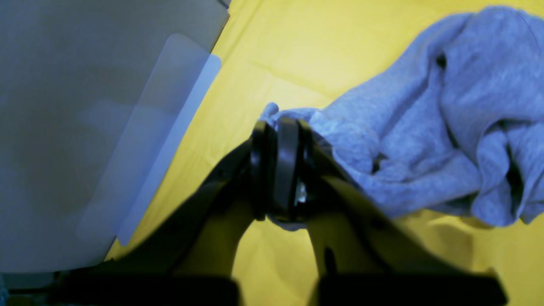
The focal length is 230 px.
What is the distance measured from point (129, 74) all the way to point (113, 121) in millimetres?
103

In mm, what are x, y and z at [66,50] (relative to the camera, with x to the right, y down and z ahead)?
(-343, -172, 370)

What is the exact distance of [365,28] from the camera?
1.118 ft

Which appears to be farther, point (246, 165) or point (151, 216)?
point (151, 216)

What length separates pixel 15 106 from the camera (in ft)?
1.194

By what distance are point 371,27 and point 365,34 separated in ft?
0.038

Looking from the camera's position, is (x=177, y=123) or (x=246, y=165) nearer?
(x=246, y=165)

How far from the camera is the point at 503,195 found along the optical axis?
19.2cm

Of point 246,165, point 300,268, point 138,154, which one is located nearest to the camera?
point 246,165

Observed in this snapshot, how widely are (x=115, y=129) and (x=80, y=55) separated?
149 mm

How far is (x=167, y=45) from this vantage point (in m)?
0.461

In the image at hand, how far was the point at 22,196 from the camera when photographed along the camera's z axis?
0.434 meters

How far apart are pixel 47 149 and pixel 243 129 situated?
367 mm

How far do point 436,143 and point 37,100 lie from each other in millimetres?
590

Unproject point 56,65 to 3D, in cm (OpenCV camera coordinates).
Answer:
(-36.0, -14.8, 37.1)

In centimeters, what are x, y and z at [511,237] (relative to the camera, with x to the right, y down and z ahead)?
(24.2, 8.4, 23.2)

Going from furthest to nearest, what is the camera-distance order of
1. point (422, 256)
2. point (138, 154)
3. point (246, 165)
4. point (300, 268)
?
point (138, 154) → point (300, 268) → point (246, 165) → point (422, 256)

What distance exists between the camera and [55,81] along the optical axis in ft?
1.250

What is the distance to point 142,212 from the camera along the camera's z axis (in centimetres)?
57.0

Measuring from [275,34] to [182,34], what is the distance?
19.4cm

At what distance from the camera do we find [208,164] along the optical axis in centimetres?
46.7

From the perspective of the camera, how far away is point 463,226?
0.832 ft

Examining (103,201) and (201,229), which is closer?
(201,229)
